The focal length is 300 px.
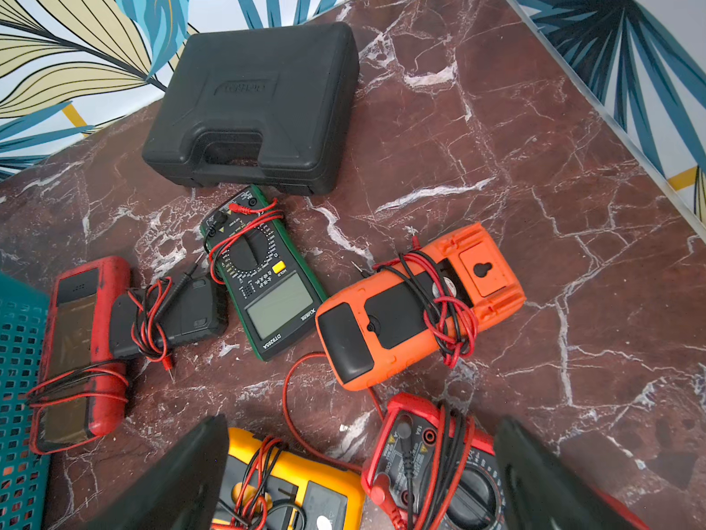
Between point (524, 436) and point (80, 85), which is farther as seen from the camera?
point (80, 85)

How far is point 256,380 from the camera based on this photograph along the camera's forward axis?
31.3cm

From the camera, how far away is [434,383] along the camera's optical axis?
274 millimetres

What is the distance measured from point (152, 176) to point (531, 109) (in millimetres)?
502

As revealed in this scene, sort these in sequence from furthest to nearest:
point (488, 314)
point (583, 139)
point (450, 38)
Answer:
point (450, 38)
point (583, 139)
point (488, 314)

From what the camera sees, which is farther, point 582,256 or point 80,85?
point 80,85

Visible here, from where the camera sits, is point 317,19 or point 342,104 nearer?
point 342,104

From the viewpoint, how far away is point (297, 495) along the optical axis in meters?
0.24

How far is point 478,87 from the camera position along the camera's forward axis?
1.146 feet

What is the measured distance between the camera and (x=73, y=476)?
329 mm

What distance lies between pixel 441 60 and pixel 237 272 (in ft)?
1.13

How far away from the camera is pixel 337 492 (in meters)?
0.24

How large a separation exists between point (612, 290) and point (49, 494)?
1.978 feet

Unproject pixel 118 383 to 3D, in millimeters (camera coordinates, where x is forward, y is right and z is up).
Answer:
(317, -247, -116)

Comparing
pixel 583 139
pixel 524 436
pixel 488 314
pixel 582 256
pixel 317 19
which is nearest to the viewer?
pixel 524 436

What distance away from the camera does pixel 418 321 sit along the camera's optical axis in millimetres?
244

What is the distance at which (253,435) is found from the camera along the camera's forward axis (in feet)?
0.91

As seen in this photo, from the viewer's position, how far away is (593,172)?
0.29 meters

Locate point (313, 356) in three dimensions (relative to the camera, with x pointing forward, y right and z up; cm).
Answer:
(30.4, -4.0, -8.6)

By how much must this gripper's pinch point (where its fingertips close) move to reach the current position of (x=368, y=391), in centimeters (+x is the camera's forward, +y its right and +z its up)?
(19.0, 1.3, -6.3)

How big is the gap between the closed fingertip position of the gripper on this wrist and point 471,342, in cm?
16.7

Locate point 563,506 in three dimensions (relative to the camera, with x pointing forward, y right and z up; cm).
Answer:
(6.5, 4.6, -4.9)

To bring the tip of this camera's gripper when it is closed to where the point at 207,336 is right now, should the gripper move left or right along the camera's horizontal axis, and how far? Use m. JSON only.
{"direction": "left", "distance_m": 0.155}

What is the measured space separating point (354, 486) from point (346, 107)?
1.171 ft

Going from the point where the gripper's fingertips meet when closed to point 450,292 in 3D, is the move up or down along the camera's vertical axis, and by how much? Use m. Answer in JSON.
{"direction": "up", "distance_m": 0.029}

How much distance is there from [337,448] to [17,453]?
324 mm

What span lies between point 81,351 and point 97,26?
0.40 meters
